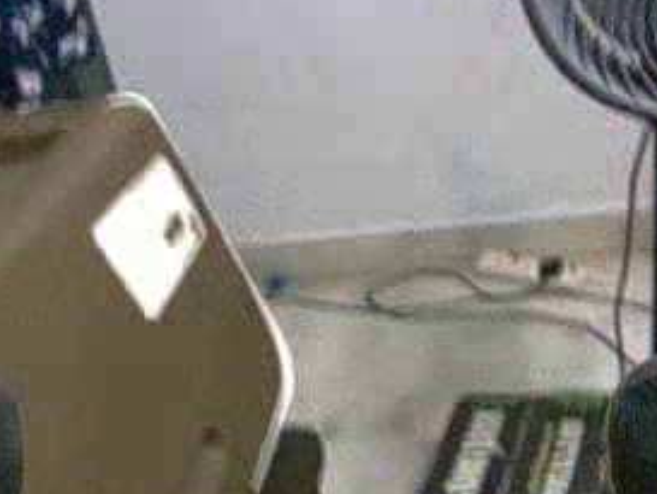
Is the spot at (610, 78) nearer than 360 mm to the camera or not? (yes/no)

No.

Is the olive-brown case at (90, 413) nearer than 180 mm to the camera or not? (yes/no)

No.

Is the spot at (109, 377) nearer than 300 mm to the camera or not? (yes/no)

No.

